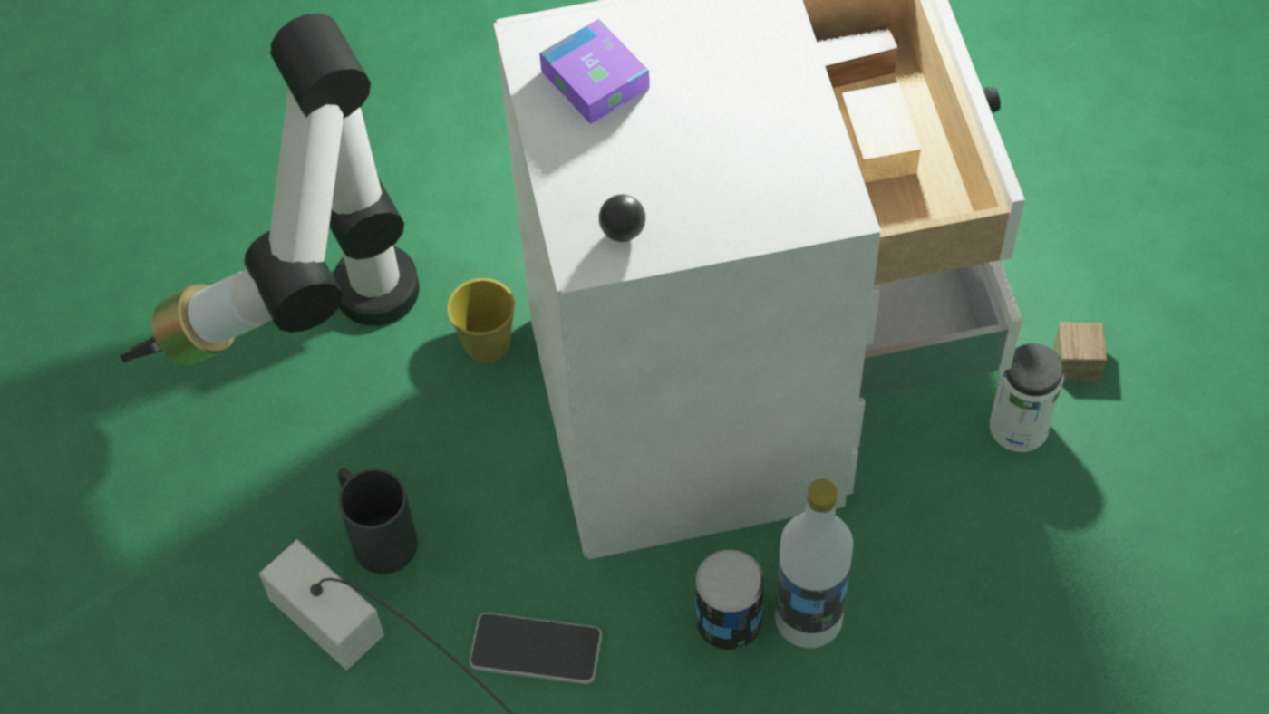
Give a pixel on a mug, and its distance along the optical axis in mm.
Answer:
(372, 508), 2420 mm

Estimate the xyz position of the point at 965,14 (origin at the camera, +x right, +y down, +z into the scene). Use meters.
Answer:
(0.445, -0.460, 2.820)

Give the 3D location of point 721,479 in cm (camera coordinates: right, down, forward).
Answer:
(9.6, 13.5, 231.5)

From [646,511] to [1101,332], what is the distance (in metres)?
0.60

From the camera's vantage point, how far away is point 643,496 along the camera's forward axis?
2.31m

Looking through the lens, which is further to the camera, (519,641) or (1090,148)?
(1090,148)

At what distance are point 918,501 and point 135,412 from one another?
37.02 inches

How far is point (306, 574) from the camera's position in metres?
2.33

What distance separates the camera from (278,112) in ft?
9.06

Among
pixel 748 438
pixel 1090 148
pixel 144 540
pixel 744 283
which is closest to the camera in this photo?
pixel 744 283

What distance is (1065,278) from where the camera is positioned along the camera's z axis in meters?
2.60

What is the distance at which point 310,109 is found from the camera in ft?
7.25

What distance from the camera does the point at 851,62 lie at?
216.1cm

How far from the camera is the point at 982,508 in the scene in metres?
2.43

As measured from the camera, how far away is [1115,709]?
7.542 ft

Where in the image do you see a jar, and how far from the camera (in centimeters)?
(1027, 398), 236.4 centimeters

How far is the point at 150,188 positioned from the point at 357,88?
0.59m

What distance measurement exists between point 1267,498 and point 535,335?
882 millimetres

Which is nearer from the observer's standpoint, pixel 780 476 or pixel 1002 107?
pixel 780 476
